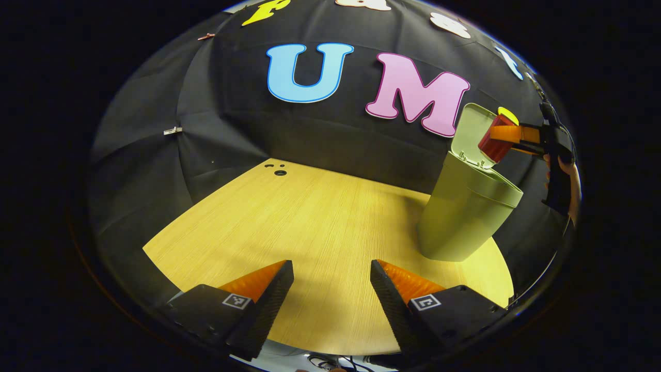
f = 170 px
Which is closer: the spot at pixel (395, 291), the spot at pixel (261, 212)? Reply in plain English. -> The spot at pixel (395, 291) sits closer.
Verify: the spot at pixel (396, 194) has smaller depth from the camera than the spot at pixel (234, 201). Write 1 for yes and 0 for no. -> 0
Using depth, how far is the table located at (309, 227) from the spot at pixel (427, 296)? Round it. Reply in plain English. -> That's roughly 39 cm.
